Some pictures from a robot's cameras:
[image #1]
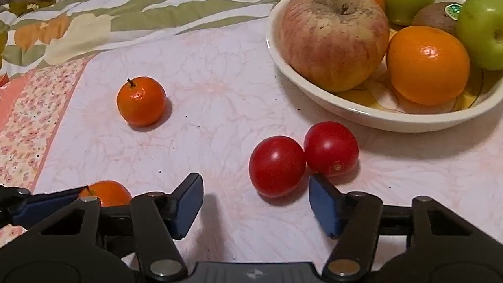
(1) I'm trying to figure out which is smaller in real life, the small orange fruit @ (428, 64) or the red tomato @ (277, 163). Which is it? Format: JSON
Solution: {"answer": "red tomato"}
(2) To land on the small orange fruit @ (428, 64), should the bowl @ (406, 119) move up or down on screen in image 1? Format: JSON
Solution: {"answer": "up"}
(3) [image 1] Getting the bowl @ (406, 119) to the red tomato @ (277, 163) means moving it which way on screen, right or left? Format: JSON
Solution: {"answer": "left"}
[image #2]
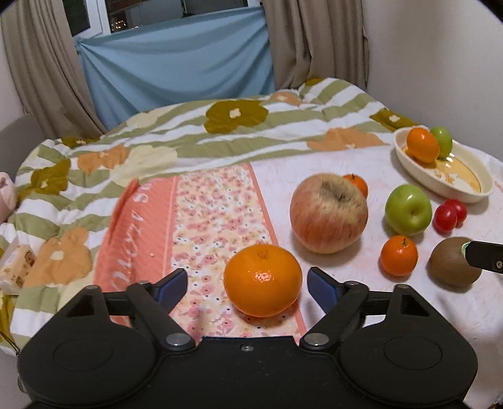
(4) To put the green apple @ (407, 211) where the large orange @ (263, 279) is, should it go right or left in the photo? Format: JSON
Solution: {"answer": "left"}
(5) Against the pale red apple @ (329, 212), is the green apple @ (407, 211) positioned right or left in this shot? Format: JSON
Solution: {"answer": "right"}
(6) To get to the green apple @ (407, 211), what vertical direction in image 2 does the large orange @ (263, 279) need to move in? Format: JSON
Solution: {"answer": "up"}
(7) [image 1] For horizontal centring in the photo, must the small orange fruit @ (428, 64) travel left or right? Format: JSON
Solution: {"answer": "left"}
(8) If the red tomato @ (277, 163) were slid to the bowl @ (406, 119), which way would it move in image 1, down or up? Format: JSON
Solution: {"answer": "up"}
